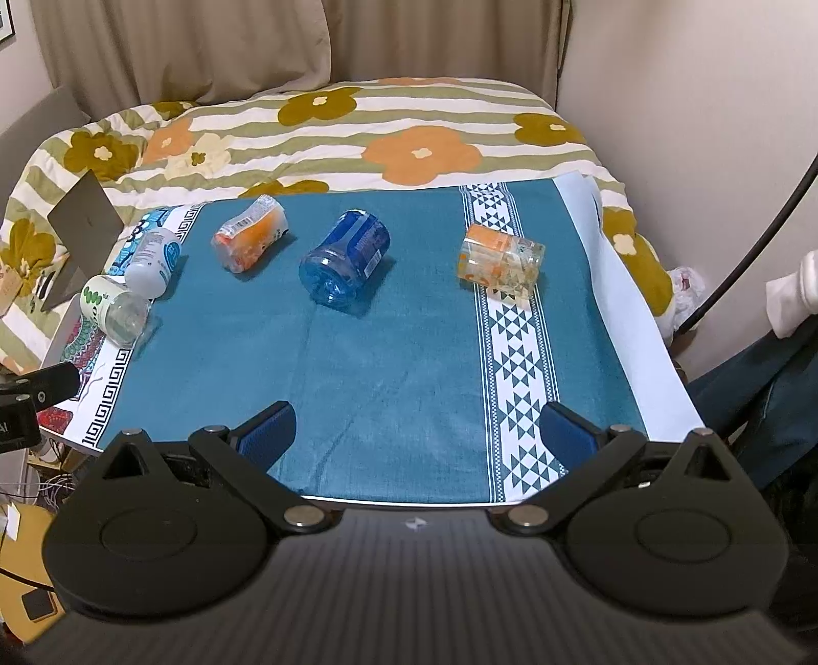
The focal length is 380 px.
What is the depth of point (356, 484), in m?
0.278
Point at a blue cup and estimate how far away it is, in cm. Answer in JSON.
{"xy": [345, 266], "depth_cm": 34.3}
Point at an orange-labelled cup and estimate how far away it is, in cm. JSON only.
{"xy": [249, 239], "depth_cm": 38.3}
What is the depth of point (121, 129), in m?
0.973
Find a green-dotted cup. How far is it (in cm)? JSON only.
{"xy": [113, 309], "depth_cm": 32.4}
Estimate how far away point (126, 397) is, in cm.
31.4
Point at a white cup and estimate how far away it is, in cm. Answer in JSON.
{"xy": [152, 260], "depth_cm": 36.5}
